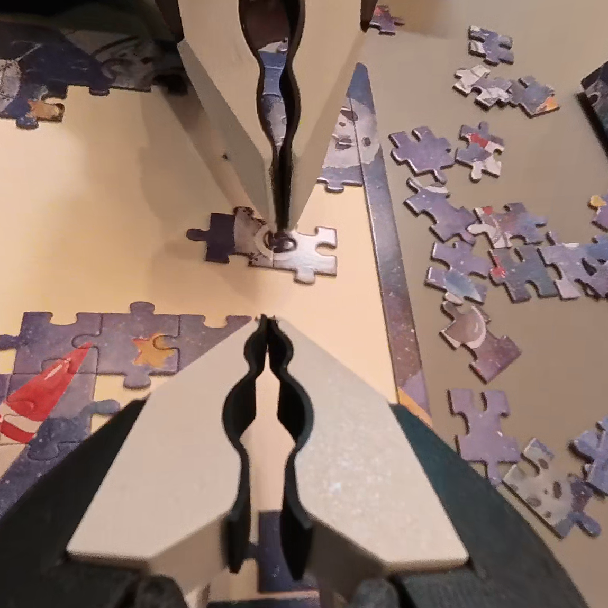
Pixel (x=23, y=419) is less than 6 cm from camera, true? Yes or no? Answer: No
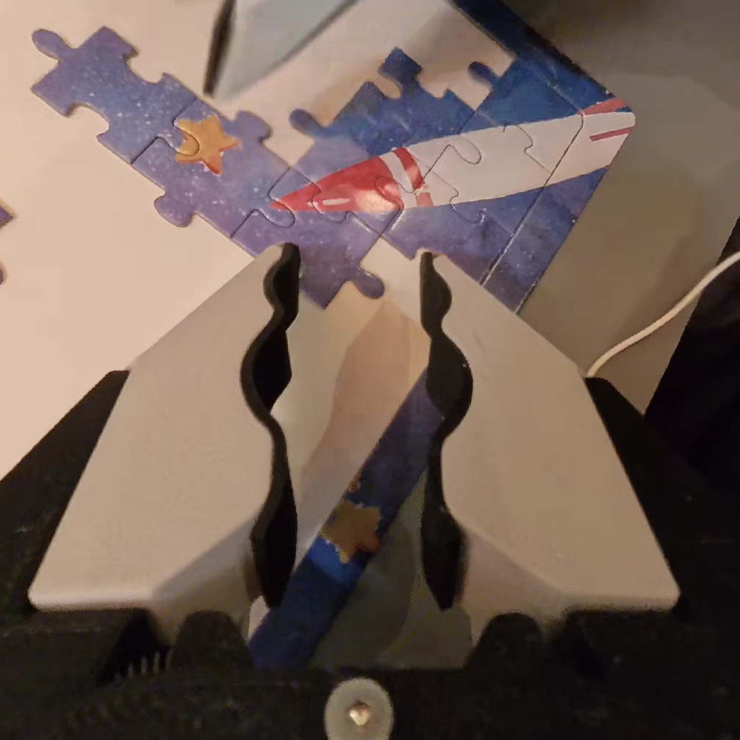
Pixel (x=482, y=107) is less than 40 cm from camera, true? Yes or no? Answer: Yes
